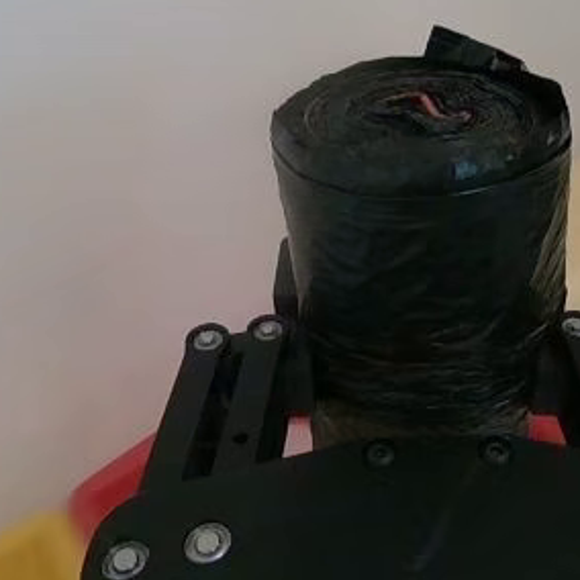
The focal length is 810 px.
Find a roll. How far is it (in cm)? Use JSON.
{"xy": [421, 217], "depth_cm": 13.4}
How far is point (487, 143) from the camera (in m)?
0.14
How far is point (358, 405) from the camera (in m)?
0.15
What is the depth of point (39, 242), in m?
0.37
